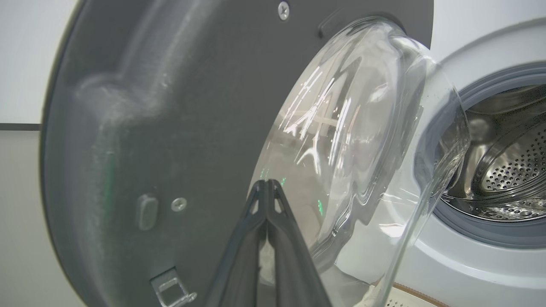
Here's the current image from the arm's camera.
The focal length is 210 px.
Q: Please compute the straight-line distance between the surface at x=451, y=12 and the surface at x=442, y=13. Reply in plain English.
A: The segment joining the surface at x=451, y=12 and the surface at x=442, y=13 has a length of 1.1 cm.
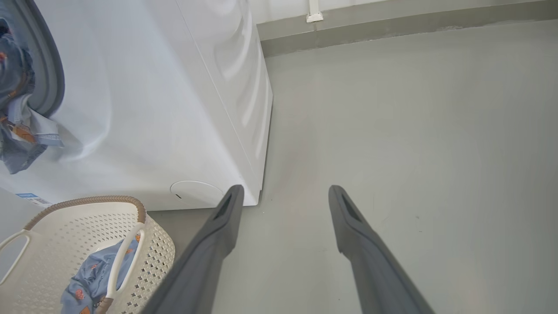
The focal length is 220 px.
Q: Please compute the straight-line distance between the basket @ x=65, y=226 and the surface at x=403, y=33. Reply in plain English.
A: The segment joining the basket @ x=65, y=226 and the surface at x=403, y=33 has a length of 120.3 cm.
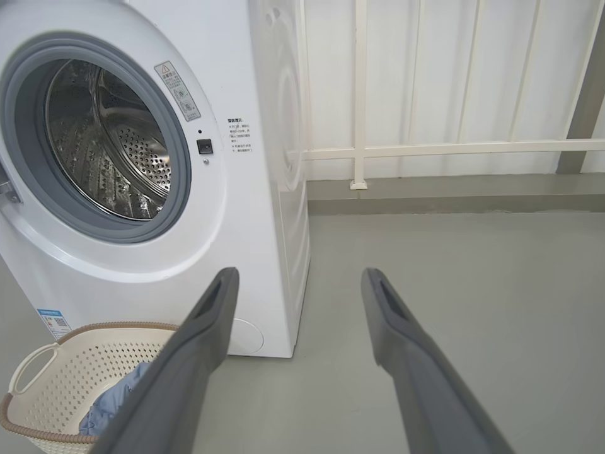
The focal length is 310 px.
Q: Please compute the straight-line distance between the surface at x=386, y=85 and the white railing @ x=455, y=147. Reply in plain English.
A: The segment joining the surface at x=386, y=85 and the white railing @ x=455, y=147 has a length of 35.3 cm.
